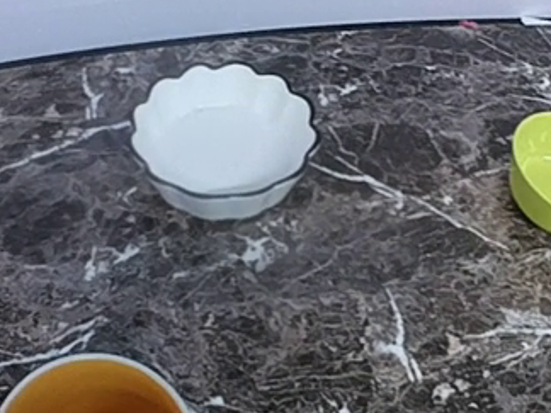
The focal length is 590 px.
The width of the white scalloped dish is 13.4cm.
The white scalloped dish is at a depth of 46.6cm.
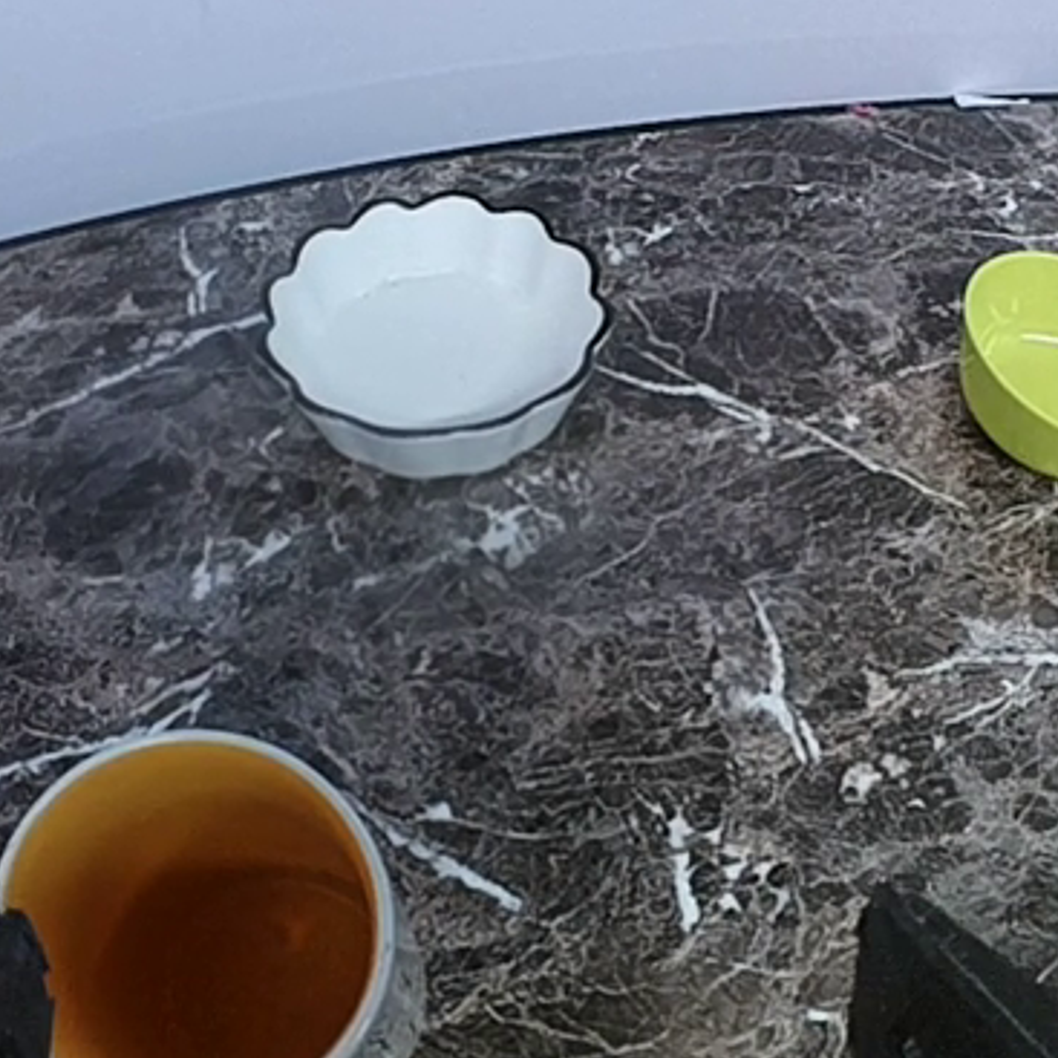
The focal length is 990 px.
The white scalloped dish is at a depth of 43.3cm.
